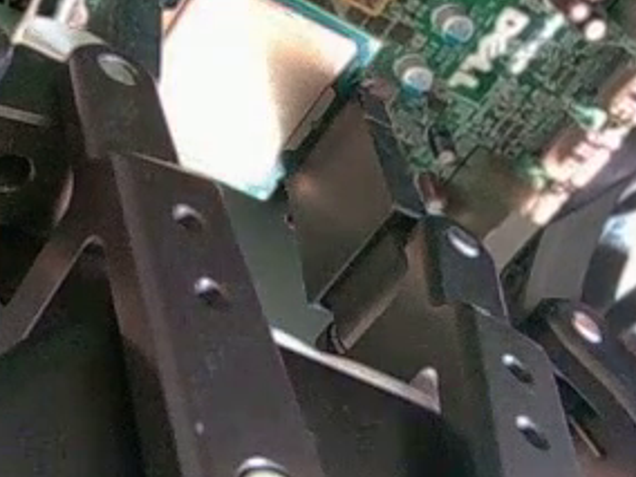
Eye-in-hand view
Taking depth into account, the spot at pixel [538, 117] and the spot at pixel [345, 460] are 191mm apart.
The depth of the spot at pixel [608, 354] is 126mm.
Comparing the spot at pixel [256, 379] with the spot at pixel [216, 124], the object at greater depth is the spot at pixel [216, 124].
The spot at pixel [256, 379] and the spot at pixel [216, 124] are 84mm apart.
The range from the camera to the spot at pixel [630, 319] is 196mm.
From the lens, the spot at pixel [45, 290] is about 94mm away.
The spot at pixel [538, 117] is at a depth of 257mm.
